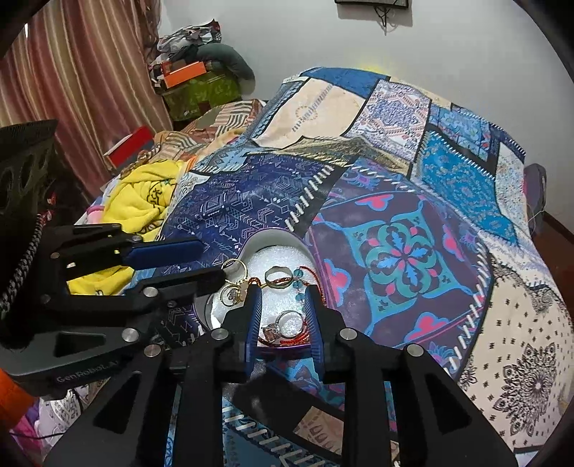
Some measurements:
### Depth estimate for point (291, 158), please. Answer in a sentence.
Point (291, 158) is at a depth of 27.2 cm.

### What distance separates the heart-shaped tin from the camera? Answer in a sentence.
The heart-shaped tin is at a depth of 18.7 cm.

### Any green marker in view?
No

